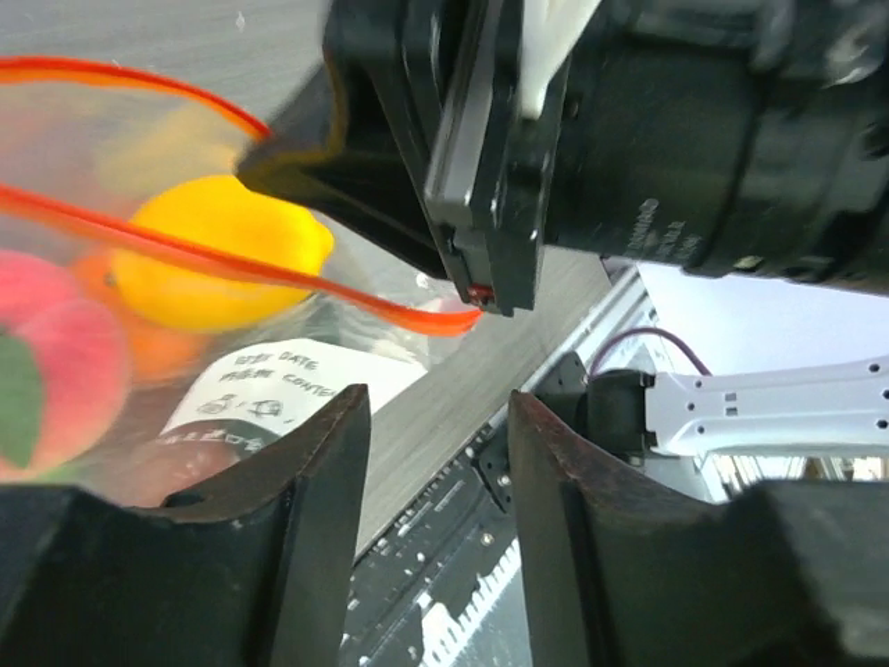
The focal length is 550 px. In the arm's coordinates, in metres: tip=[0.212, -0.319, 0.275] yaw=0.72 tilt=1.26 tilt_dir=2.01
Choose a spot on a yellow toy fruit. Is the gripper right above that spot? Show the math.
Yellow toy fruit: pixel (242, 218)
Spot straight below the gripper: (165, 444)
Gap right in the image ≈ -0.026 m, ignoring height (the point only appears right of the landing spot because of the viewpoint)
Gap up in the image ≈ 0.081 m
Image right, in the arm's axes = (cos(yaw), sin(yaw)) = (cos(0.72), sin(0.72)) = (0.752, 0.659)
Image up, in the arm's axes = (-sin(yaw), cos(yaw)) = (-0.659, 0.752)
Move = gap right × image right + gap up × image up = -0.026 × (0.752, 0.659) + 0.081 × (-0.659, 0.752) = (-0.073, 0.044) m
Target = tip + move = (0.212, -0.319) + (-0.073, 0.044) = (0.139, -0.275) m
Distance to move = √((-0.073)² + 0.044²) = 0.085 m
Lined up (within 0.02 m)? 0.085 ≥ 0.02, so no
